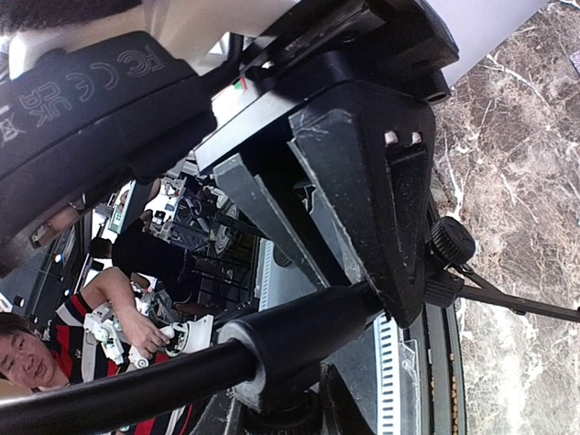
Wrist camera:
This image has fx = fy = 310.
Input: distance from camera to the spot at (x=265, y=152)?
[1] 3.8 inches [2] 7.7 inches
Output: 1
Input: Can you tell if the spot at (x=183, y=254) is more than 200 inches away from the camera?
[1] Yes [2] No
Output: 2
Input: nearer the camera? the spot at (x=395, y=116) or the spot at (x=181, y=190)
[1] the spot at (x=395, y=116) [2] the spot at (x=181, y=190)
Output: 1
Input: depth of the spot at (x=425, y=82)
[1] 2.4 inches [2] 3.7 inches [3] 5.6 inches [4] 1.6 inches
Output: 2
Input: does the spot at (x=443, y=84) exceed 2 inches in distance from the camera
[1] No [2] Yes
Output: 2
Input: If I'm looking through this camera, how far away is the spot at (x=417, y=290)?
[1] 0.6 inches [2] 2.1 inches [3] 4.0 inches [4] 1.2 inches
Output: 3
